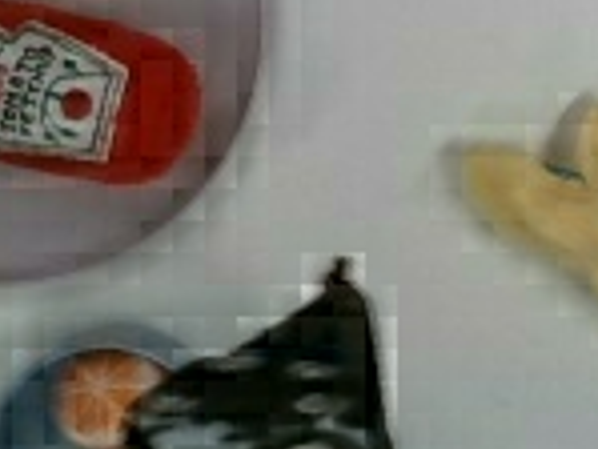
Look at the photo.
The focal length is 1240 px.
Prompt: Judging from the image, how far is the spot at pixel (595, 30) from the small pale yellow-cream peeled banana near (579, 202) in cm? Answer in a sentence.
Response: The straight-line distance between the spot at pixel (595, 30) and the small pale yellow-cream peeled banana near (579, 202) is 8.2 cm.

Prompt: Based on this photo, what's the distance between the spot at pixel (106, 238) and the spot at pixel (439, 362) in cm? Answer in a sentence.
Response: A straight line from the spot at pixel (106, 238) to the spot at pixel (439, 362) would be 16.5 cm long.

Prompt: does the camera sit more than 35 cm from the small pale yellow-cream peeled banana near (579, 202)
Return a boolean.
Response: True

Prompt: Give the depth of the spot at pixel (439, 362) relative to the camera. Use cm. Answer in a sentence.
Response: From the viewpoint of this photo, the spot at pixel (439, 362) is 58.4 cm away.

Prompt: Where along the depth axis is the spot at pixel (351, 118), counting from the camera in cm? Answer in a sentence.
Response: The spot at pixel (351, 118) is at a depth of 57.7 cm.

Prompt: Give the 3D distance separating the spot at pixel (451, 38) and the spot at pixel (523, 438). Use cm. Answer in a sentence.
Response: The 3D distance between the spot at pixel (451, 38) and the spot at pixel (523, 438) comes to 19.0 cm.

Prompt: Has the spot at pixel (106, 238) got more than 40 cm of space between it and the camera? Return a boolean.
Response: True

